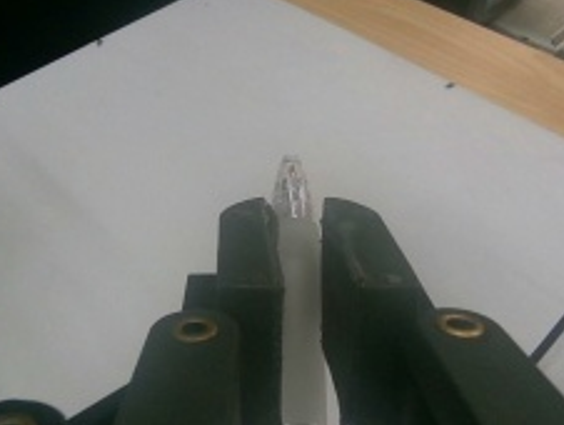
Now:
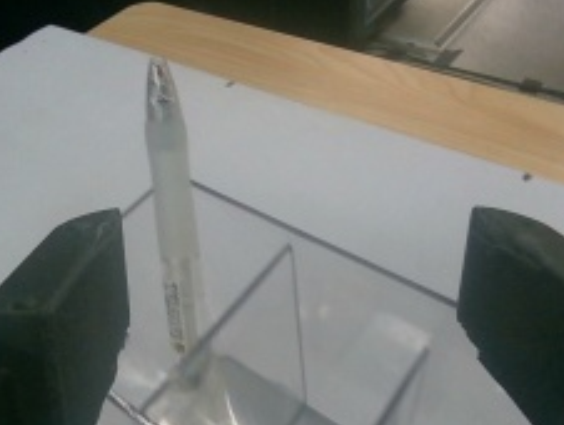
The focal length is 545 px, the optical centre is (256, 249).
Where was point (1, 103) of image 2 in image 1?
[182, 59]
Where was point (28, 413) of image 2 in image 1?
on the gripper
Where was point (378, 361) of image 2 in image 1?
out of view
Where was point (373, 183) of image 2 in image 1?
out of view
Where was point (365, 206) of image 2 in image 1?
out of view
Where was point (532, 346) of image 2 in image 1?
on the gripper
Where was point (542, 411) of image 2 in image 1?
on the gripper
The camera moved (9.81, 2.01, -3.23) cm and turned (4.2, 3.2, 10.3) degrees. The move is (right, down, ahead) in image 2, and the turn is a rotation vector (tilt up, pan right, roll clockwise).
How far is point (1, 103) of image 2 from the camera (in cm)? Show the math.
Same point in image 1: (182, 59)
Lens distortion: small
Corrected for the turn = (182, 59) rotated by (-4.2, -3.2, -10.3) degrees = (124, 119)
Shift in x = 124 - 1 = 123 px
Pixels from centre = 124 - 256 = -132 px
Depth = (focal length * move right - pixels from centre * move ahead) / shift = (545 * 9.81 - (-132) * (-3.23)) / 123 = (5346.45 - 426.36) / 123 = 4920.09 / 123 = 40.0 cm
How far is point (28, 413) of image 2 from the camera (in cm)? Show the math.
Same point in image 1: it moves with the camera, so can't triangulate
Depth: about 7.2 cm
